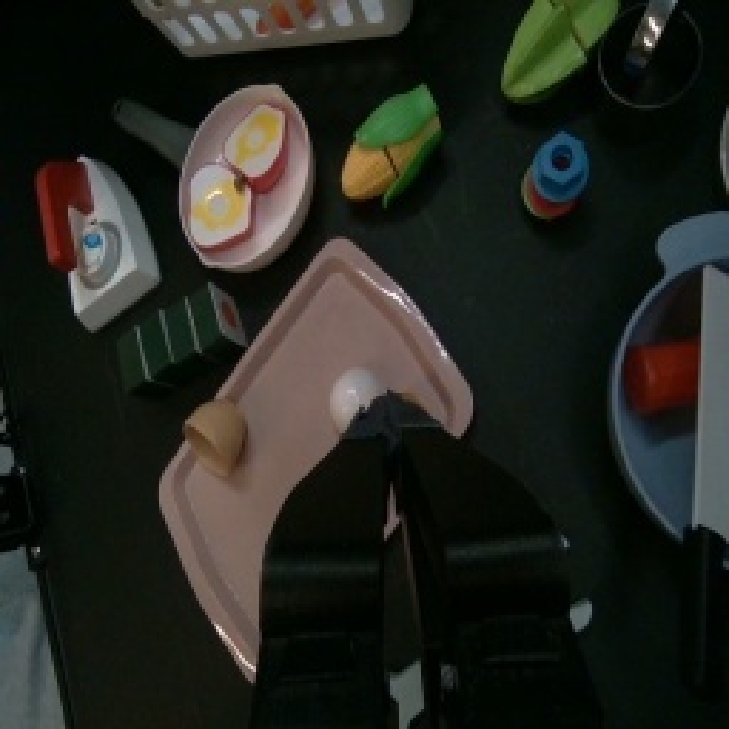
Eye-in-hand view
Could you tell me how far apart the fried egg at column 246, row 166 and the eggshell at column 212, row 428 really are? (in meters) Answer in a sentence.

distance from the fried egg at column 246, row 166 to the eggshell at column 212, row 428 is roughly 0.158 meters

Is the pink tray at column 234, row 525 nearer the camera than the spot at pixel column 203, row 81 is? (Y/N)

Y

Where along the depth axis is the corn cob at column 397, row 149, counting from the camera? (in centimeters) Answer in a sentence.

Measured from the camera, the corn cob at column 397, row 149 is 30.9 centimeters away.

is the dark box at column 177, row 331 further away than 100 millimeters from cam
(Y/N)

Y

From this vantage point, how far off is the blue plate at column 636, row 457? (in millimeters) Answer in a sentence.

Seen from the camera, the blue plate at column 636, row 457 lies at a depth of 251 millimeters.

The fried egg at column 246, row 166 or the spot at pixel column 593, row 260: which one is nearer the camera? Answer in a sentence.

Between the spot at pixel column 593, row 260 and the fried egg at column 246, row 166, the nearer to the camera turns out to be the spot at pixel column 593, row 260.

